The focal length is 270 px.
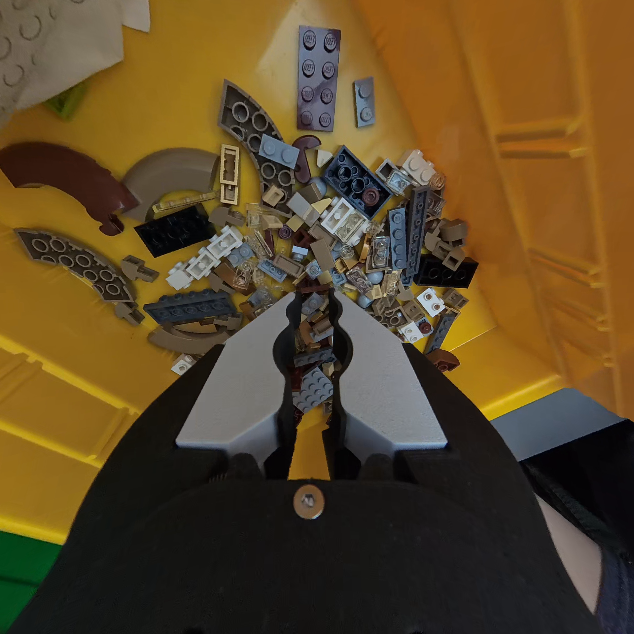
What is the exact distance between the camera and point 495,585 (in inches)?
1.59

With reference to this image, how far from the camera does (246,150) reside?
4.78 inches

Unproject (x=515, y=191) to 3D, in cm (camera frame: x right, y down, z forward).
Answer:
(6.9, -4.4, 9.3)

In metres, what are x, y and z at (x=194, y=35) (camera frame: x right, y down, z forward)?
(-0.047, -0.107, 0.101)

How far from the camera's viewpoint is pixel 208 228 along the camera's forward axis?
128 millimetres

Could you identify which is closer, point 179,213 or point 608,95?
point 608,95

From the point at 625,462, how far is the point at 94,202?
19.28 inches

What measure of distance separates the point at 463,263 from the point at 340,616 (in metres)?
0.154

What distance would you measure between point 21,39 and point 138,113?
0.054 metres

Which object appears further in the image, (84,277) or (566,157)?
(84,277)

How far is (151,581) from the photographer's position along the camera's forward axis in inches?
1.63

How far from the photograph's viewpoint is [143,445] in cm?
6.4

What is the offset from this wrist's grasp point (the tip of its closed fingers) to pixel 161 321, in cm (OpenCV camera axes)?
(-9.3, 1.7, 0.8)

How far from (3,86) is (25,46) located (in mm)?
11

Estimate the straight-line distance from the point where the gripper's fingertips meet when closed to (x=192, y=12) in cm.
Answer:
12.1

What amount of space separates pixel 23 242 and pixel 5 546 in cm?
18.3

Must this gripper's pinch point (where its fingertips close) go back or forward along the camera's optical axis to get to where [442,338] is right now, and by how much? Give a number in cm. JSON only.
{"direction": "forward", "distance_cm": 2.8}

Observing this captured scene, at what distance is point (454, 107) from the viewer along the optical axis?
0.302 ft

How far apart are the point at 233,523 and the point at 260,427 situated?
0.072 ft

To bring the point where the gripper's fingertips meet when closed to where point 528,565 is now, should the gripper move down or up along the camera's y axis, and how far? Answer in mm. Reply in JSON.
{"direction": "down", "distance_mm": 57}

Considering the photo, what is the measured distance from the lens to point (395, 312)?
0.167 m

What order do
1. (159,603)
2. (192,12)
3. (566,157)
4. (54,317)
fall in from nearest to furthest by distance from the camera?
1. (159,603)
2. (566,157)
3. (192,12)
4. (54,317)

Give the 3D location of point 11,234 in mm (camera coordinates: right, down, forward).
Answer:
(-149, -40, 130)

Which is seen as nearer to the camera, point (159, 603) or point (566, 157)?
point (159, 603)

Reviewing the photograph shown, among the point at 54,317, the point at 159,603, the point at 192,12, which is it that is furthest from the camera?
the point at 54,317

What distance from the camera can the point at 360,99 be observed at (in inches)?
4.46

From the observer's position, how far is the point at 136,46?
10.1cm
